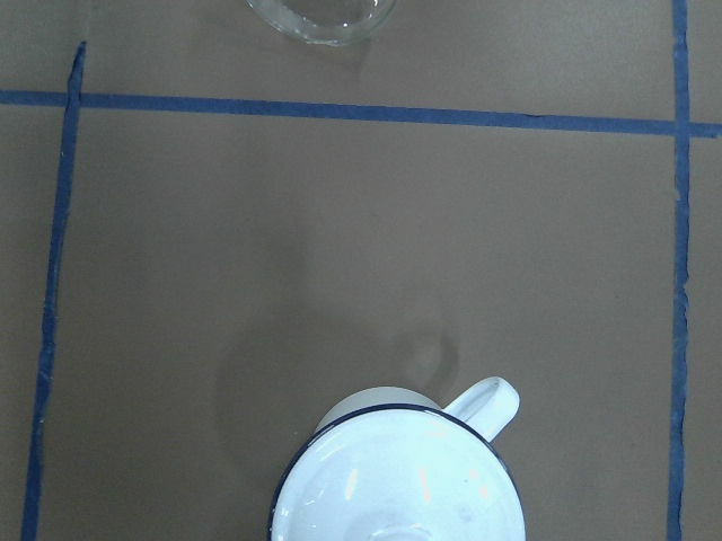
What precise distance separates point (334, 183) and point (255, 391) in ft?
0.42

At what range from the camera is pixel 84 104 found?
0.31 m

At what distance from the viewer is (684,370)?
0.30 metres

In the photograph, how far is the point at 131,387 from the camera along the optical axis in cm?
29.5

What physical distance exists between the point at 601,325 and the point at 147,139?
28.2cm

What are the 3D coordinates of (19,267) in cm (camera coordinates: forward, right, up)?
(29.8, -19.5, 0.3)

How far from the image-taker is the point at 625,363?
29.7 centimetres

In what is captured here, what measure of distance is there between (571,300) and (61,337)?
29.1 centimetres

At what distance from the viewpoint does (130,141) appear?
303 mm

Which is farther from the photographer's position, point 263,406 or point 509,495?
point 263,406

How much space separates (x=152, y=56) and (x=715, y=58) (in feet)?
1.09

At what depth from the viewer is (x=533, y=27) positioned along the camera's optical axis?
1.014 feet

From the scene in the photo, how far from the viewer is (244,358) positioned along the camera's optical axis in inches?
11.67

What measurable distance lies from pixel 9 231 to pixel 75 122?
0.240 feet

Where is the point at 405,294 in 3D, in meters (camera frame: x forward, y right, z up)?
(0.299, 0.025, -0.012)

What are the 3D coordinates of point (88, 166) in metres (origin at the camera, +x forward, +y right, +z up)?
(0.303, -0.158, 0.062)

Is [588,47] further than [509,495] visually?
Yes

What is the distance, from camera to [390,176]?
0.30 m

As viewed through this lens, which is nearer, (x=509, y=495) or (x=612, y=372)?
(x=509, y=495)

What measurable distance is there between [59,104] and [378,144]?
188 millimetres

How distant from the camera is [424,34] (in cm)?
30.8
